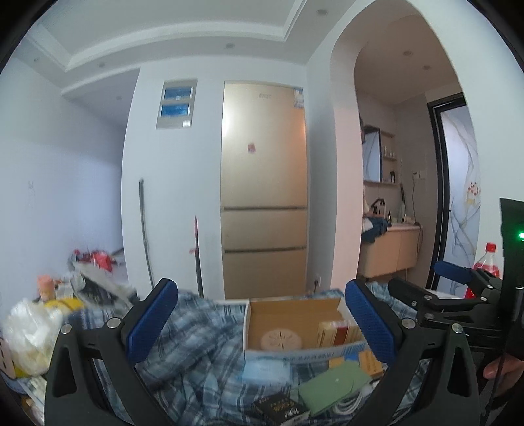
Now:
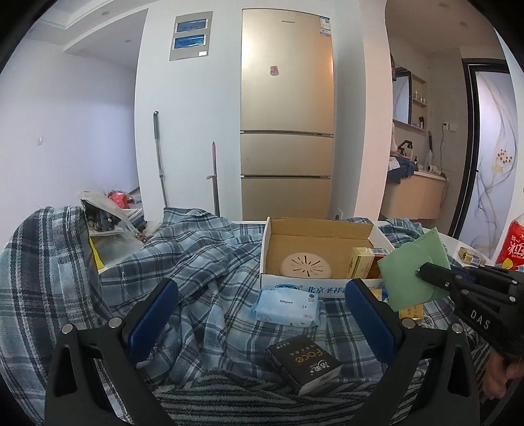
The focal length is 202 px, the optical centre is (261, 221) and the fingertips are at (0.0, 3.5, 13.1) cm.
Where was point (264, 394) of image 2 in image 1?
out of view
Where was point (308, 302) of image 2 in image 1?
[282, 368]
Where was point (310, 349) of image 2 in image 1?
[284, 401]
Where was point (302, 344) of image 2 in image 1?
[279, 398]
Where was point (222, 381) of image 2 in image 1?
[221, 424]
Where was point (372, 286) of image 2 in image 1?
[337, 352]
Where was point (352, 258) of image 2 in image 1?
[319, 331]
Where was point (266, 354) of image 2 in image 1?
[252, 407]
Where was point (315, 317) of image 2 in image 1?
[288, 379]
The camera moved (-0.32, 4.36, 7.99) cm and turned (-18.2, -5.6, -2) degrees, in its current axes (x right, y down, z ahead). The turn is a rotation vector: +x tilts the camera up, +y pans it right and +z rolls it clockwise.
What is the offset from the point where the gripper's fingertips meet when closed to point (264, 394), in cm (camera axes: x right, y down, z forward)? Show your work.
In image 1: out of view, so can't triangulate
Depth ~ 12.2 cm
Right of the camera ~ 0.2 cm
Down from the camera ~ 14.5 cm
Offset = (right, down, depth) - fingertips = (0.2, 14.5, 12.2) - (0.0, 3.5, 13.1) = (0.2, 11.0, -0.9) cm
If I closed now, would that point be between the fingertips? no
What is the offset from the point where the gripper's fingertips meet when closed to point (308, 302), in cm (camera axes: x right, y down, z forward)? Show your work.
In image 1: (282, 368)
Lens distortion: large, but it mostly cancels out here
With the camera's turn undone = (282, 368) rotated by (18.2, 5.6, 2) degrees = (294, 288)
Parallax in x = 294 - 308 = -14 px
Pixels from centre = 294 - 261 = 33 px
Depth = (focal length * move right - pixels from centre * move ahead) / parallax = (202 * (-0.32) - 33 * 7.99) / (-14) = (-64.64 - 263.67) / (-14) = -328.31 / (-14) = 23.5 cm
Right of the camera ~ 5.8 cm
Down from the camera ~ 10.3 cm
Offset = (right, down, depth) - fingertips = (5.8, 10.3, 23.5) - (0.0, 3.5, 13.1) = (5.8, 6.8, 10.4) cm
If I closed now, would that point be between the fingertips? no
